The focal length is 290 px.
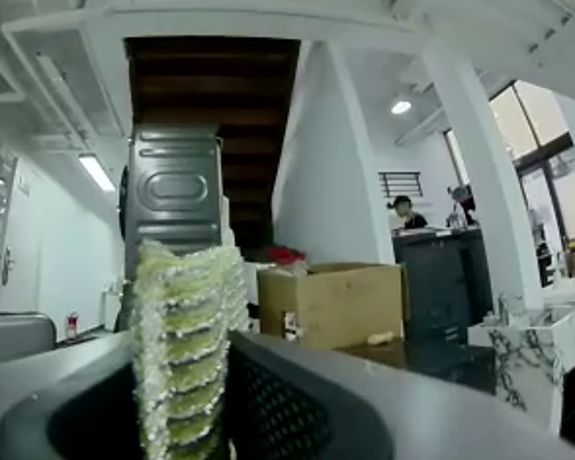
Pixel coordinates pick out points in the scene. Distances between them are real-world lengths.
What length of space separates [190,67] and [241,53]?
0.388m

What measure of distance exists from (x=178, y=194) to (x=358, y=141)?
1059mm

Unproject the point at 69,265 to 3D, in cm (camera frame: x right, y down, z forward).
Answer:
(-291.8, 58.7, 332.1)

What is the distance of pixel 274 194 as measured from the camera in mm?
2980

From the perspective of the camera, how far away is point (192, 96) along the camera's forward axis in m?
1.966

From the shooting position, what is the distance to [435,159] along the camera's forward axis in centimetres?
446.7

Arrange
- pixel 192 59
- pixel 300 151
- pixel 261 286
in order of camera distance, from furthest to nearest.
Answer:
pixel 300 151 → pixel 192 59 → pixel 261 286

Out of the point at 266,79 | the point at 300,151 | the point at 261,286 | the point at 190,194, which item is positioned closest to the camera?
the point at 190,194

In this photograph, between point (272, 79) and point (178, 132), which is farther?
point (272, 79)

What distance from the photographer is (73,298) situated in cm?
343.4

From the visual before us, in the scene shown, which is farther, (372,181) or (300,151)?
(300,151)

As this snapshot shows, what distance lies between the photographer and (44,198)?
257.0 centimetres

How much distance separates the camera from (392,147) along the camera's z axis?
422.8 centimetres

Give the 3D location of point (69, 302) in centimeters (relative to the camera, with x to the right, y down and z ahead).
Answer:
(-285.8, 110.2, 326.7)

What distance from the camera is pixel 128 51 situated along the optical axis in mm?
1525

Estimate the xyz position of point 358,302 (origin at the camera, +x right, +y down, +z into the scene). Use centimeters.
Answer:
(29.9, 29.9, 126.1)

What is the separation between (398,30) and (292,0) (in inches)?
30.56

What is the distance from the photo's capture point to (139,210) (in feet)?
4.131

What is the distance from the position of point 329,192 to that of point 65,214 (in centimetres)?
336.3

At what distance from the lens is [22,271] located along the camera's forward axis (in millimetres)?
2129

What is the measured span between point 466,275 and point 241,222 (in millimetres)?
2026

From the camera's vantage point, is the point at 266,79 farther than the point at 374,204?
Yes

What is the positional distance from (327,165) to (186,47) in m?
1.274
